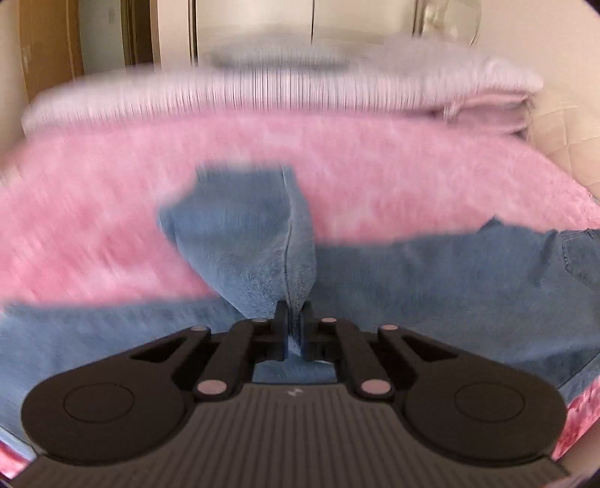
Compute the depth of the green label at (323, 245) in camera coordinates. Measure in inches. green label not found
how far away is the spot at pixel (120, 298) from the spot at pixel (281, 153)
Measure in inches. 14.1 inches
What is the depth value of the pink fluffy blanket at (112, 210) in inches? 13.5 inches
